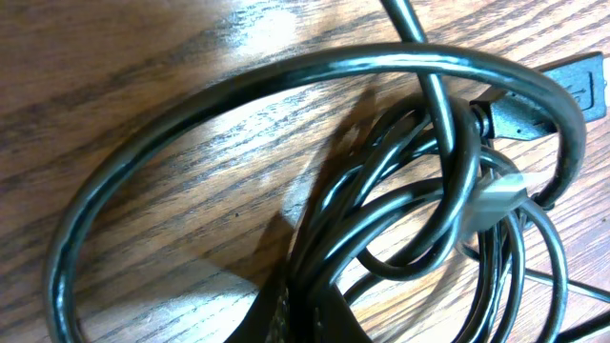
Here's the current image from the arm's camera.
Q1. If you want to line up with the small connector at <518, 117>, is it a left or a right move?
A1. Compared with the jaws, the small connector at <518, 117> is off to the right.

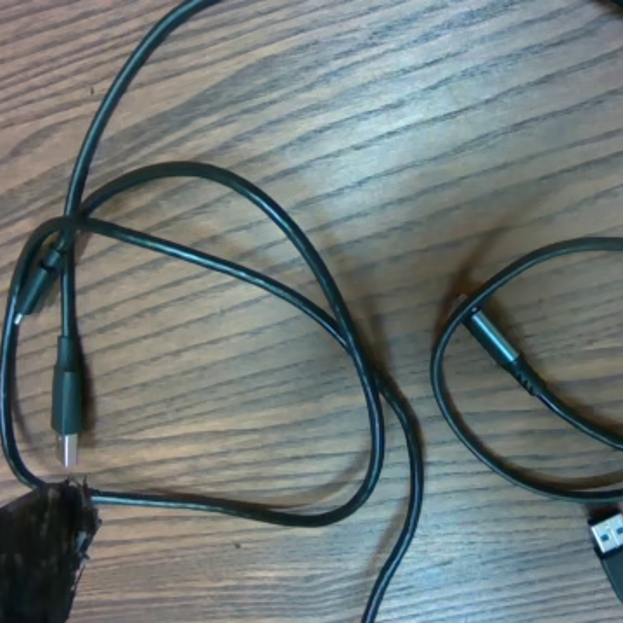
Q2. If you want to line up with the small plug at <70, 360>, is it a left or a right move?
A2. Compared with the jaws, the small plug at <70, 360> is off to the left.

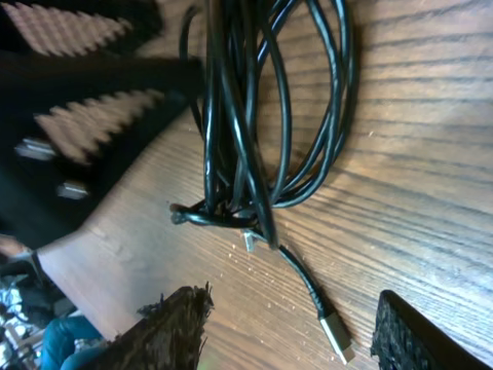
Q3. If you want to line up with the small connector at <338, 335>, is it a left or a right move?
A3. Compared with the jaws, the small connector at <338, 335> is off to the right.

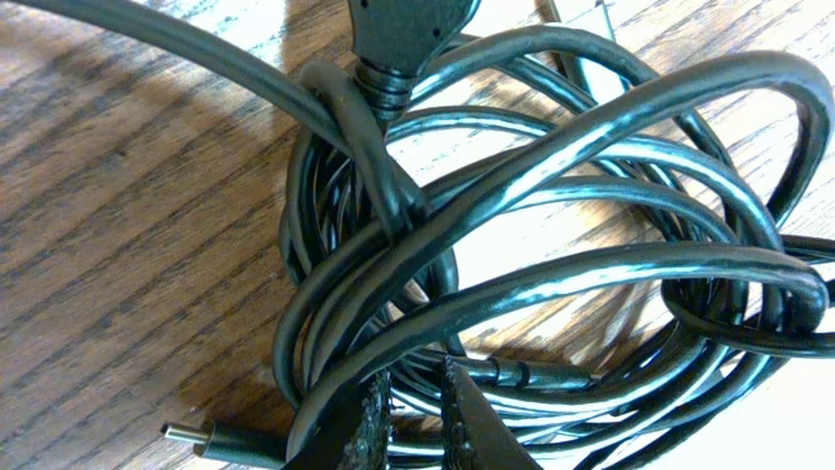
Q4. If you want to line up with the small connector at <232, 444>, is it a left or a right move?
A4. Compared with the jaws, the small connector at <232, 444> is off to the left.

